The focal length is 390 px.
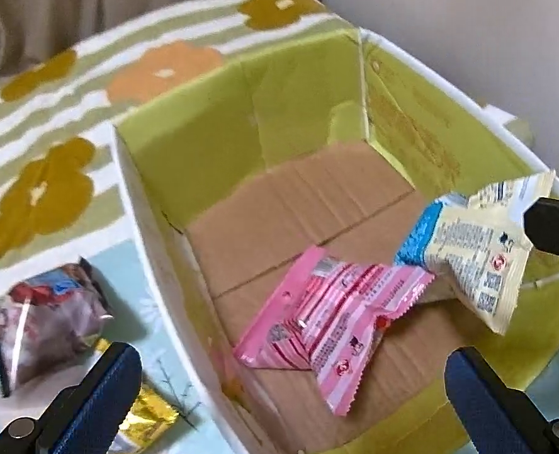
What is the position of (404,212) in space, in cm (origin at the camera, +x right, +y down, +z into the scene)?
(12.0, -1.5, 36.1)

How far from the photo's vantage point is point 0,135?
2.652 feet

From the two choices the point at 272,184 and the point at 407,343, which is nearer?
the point at 407,343

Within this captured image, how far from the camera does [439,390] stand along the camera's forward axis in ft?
0.821

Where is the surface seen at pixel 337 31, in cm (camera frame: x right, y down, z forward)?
(5.4, -18.8, 33.7)

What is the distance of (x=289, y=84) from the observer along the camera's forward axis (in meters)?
0.351

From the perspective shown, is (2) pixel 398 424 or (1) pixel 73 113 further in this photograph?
(1) pixel 73 113

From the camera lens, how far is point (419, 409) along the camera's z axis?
0.243 meters

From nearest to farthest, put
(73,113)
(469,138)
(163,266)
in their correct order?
(163,266)
(469,138)
(73,113)

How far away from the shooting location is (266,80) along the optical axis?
0.339 meters

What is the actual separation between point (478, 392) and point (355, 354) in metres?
0.153

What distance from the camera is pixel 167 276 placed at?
0.231 m

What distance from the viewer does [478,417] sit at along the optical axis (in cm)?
8.2

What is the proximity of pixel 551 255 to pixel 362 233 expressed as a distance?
171 mm

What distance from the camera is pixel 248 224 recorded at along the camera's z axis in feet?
1.191

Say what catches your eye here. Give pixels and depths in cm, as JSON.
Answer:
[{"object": "gold pack", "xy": [144, 415], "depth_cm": 24.0}, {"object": "box", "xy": [269, 106], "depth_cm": 35.7}, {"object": "dark pack", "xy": [49, 328], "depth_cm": 25.4}]

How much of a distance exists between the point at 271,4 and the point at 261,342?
1.048 meters

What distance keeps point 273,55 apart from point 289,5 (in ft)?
2.723
